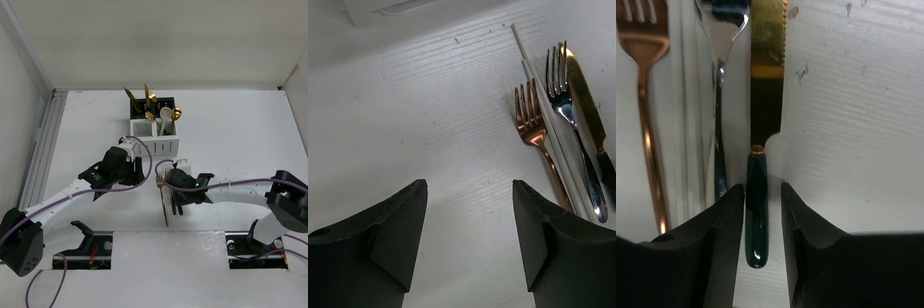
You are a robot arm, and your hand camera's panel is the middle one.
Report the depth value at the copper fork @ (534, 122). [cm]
22.7 cm.

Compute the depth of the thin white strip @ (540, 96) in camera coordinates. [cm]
22.7 cm.

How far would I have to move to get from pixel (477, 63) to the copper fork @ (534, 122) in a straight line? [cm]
7.2 cm.

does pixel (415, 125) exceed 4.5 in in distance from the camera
Yes.

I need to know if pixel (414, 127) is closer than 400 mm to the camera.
Yes.

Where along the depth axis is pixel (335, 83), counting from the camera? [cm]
18.7 cm.

